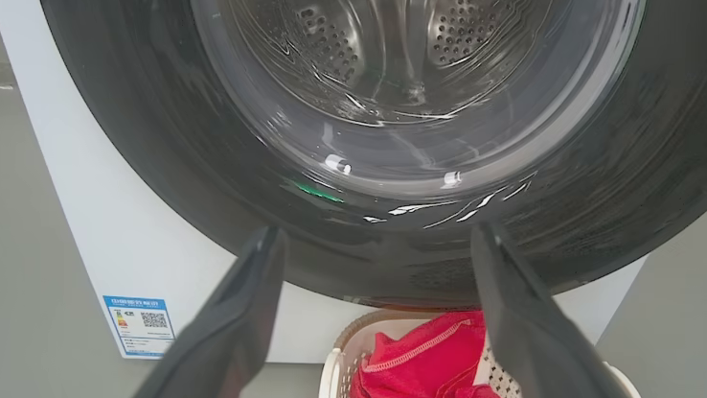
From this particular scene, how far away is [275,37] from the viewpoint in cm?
40.3

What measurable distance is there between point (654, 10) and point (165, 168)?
0.395 meters

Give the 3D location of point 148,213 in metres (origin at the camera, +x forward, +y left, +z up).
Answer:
(0.482, 0.206, -0.014)

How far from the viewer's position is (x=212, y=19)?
1.210ft

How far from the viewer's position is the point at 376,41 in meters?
0.401

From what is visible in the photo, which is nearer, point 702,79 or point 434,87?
point 702,79

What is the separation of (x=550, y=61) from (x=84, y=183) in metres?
0.446

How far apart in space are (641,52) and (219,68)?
32.5cm

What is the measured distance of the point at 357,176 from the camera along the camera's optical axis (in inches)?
16.69

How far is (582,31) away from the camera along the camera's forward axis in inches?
13.67

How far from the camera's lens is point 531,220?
0.392 m

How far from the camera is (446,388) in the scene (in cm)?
47.2

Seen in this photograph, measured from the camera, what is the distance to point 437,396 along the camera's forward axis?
46.9 centimetres

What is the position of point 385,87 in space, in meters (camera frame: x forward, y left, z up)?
(0.423, -0.030, 0.103)

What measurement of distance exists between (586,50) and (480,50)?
8.6 cm

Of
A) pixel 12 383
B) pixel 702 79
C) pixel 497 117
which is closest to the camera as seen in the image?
pixel 702 79

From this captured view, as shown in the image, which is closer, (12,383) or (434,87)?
(434,87)
